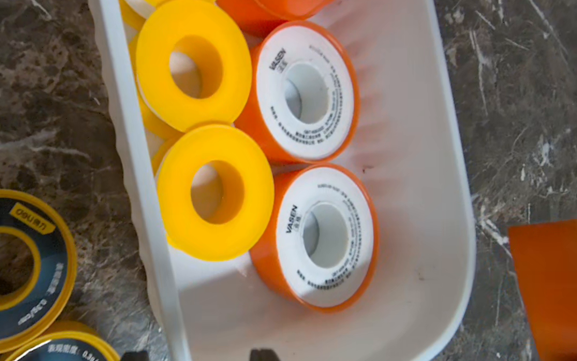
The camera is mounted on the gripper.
**Question:** In the actual world, the surface at column 387, row 295 is how far from the surface at column 529, row 295? (Unit: inches) Digits only.
**Answer:** 2.3

**Question:** Of the surface at column 115, row 1 and the surface at column 387, row 295, which one is farther from the camera?
**Answer:** surface at column 387, row 295

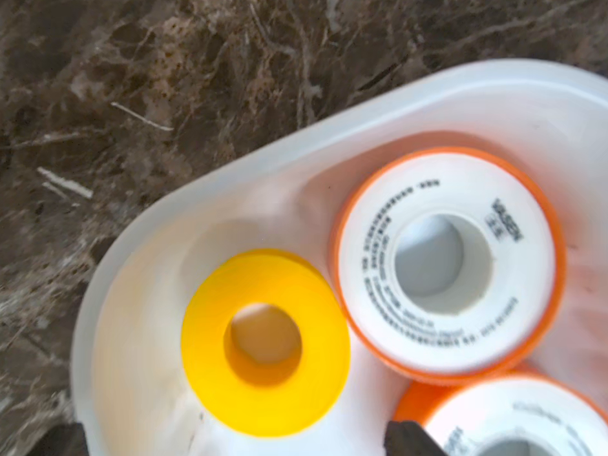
**Question:** In the actual world, the surface at column 510, row 141 is how far from the surface at column 285, row 22? (Unit: inches) Digits only.
**Answer:** 3.6

**Question:** Of the surface at column 7, row 135 and the surface at column 510, row 141, which one is farther from the camera?
**Answer:** surface at column 7, row 135

